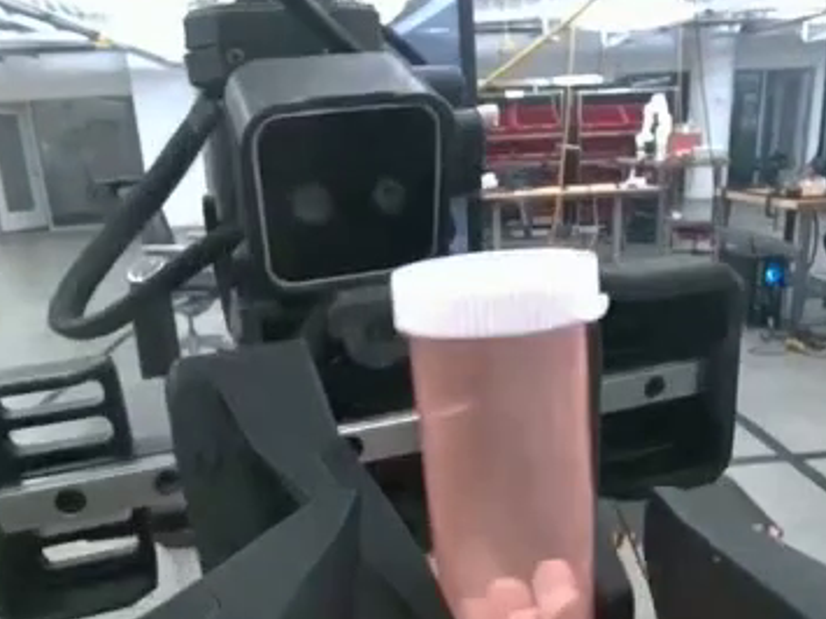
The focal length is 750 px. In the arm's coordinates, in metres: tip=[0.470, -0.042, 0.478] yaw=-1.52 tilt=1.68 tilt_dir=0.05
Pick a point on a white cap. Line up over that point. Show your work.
White cap: at (496, 292)
Where the gripper would land: (494, 519)
Gap right in the picture ~ 0.001 m
Gap up in the picture ~ -0.004 m
Picture right, in the arm's axes = (cos(yaw), sin(yaw)) = (cos(-1.52), sin(-1.52)) = (0.051, -0.999)
Picture up, in the arm's axes = (-sin(yaw), cos(yaw)) = (0.999, 0.051)
Move = gap right * picture right + gap up * picture up = 0.001 * (0.051, -0.999) + (-0.004) * (0.999, 0.051) = (-0.004, -0.001) m
Goal = tip + move = (0.470, -0.042) + (-0.004, -0.001) = (0.466, -0.043) m
Length of the move = sqrt((-0.004)**2 + (-0.001)**2) = 0.004 m
Lined up before the move (within 0.02 m)? 0.004 < 0.02, so yes
